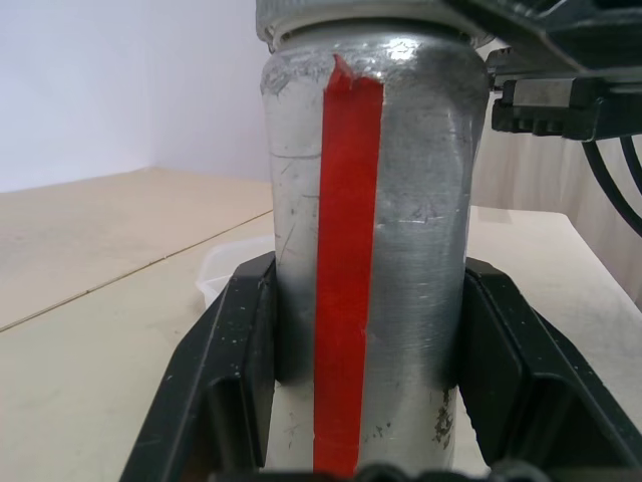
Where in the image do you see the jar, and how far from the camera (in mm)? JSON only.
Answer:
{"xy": [365, 252], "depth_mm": 67}

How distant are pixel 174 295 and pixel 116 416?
11.2 centimetres

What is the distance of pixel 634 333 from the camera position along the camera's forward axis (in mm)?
230

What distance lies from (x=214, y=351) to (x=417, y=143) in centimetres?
4.6

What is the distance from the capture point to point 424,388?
77 millimetres

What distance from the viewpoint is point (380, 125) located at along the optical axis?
0.062m

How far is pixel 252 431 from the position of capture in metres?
0.063

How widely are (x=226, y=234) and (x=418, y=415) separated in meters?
0.337

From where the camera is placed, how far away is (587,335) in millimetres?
228

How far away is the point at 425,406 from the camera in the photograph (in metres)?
0.078

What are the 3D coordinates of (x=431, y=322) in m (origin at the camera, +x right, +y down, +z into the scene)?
(0.020, 0.014, 0.073)

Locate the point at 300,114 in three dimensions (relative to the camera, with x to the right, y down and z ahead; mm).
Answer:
(-3, -21, 65)

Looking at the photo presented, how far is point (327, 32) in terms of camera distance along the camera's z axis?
6.3 cm

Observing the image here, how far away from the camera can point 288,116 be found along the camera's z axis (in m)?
0.068
